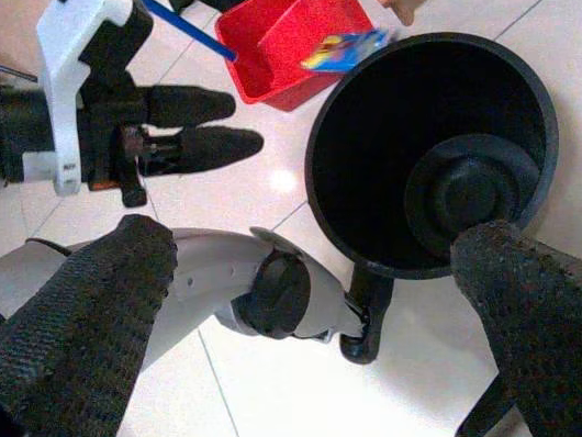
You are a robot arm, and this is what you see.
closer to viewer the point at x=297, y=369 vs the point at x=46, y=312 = The point at x=46, y=312
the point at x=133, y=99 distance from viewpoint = 8.9 inches
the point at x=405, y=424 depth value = 26.5 inches
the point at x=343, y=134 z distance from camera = 21.5 inches
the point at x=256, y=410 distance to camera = 32.2 inches
